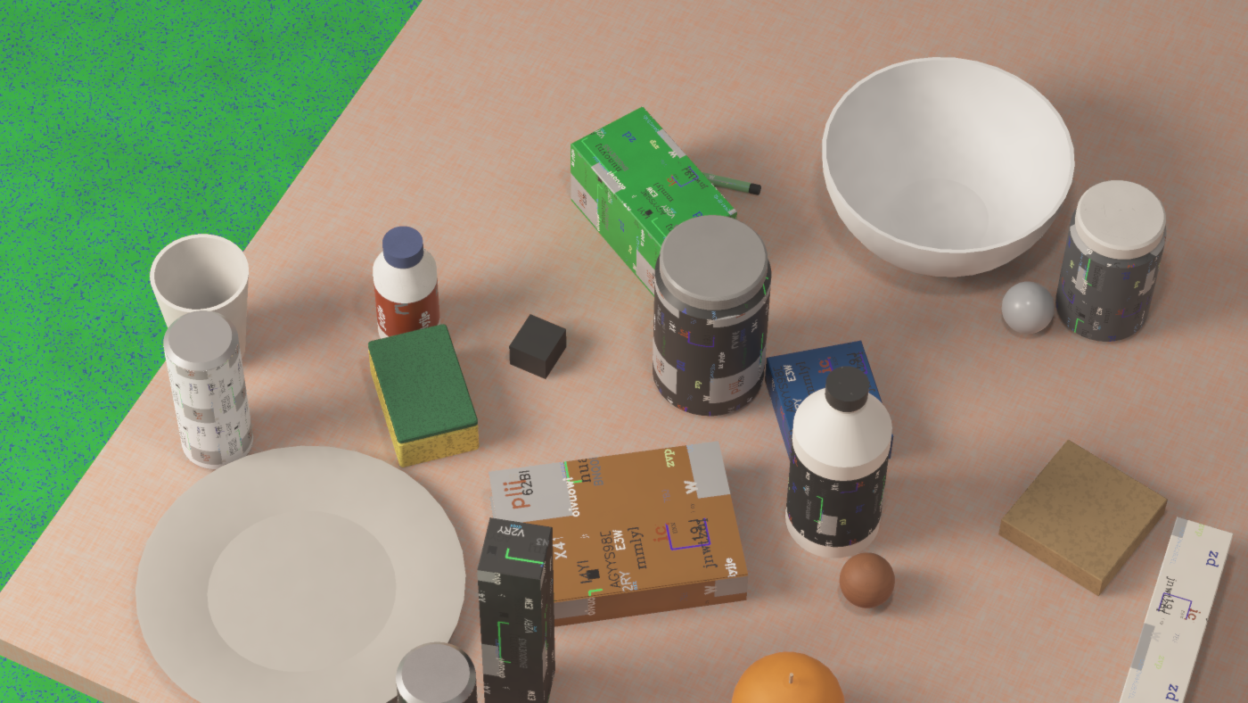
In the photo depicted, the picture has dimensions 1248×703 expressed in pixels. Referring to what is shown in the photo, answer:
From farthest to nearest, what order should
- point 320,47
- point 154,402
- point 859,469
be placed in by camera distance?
1. point 320,47
2. point 154,402
3. point 859,469

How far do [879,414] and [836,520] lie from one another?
0.310ft

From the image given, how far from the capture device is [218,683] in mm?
2268

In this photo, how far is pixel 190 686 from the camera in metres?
2.26

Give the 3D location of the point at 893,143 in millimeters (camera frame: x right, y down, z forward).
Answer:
(213, -164, 2546)

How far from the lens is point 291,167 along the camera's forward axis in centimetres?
349.4

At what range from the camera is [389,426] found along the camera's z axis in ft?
7.87

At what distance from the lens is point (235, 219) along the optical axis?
3452 millimetres

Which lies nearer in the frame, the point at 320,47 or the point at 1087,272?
the point at 1087,272

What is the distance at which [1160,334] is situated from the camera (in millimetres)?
2466

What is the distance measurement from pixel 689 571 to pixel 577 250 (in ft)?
1.07

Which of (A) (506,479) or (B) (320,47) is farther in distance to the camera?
(B) (320,47)

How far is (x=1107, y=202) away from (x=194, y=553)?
718 mm

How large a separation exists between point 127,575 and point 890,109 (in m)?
0.70

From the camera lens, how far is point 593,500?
2.33 m

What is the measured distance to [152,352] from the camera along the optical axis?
3348 millimetres

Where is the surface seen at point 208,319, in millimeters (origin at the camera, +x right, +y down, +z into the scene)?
(-296, -23, 2301)
